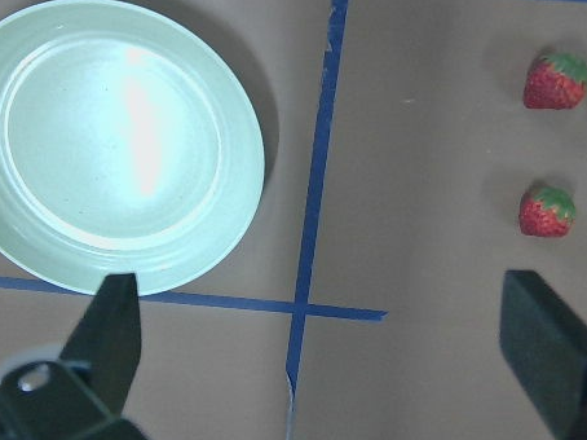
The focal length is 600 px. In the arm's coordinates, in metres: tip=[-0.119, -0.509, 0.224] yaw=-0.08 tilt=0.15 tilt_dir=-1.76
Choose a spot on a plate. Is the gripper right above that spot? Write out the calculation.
Plate: pixel (102, 136)
Spot straight below the gripper: (306, 76)
Gap right in the image ≈ -0.130 m
Gap up in the image ≈ -0.035 m
Image right, in the arm's axes = (cos(yaw), sin(yaw)) = (cos(-0.08), sin(-0.08)) = (0.997, -0.080)
Image up, in the arm's axes = (-sin(yaw), cos(yaw)) = (0.080, 0.997)
Move = gap right · image right + gap up · image up = -0.130 · (0.997, -0.080) + (-0.035) · (0.080, 0.997) = (-0.132, -0.024) m
Target = tip + move = (-0.119, -0.509) + (-0.132, -0.024) = (-0.251, -0.533) m
Length of the move = √((-0.132)² + (-0.024)²) = 0.134 m
Lined up (within 0.02 m)? 0.134 ≥ 0.02, so no
